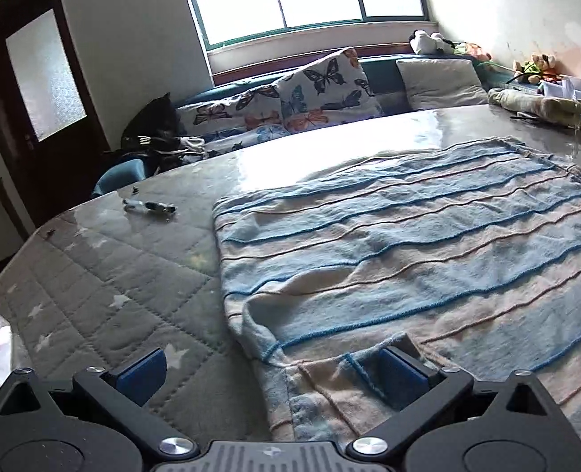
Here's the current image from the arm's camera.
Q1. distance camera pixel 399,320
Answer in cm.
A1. 18.2 centimetres.

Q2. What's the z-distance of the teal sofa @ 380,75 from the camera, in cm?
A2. 192.7 centimetres.

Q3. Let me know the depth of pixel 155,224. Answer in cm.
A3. 38.7 centimetres.

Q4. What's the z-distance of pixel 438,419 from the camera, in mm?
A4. 74 millimetres.

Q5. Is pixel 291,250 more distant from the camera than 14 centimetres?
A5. Yes.

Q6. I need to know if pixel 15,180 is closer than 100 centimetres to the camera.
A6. No.

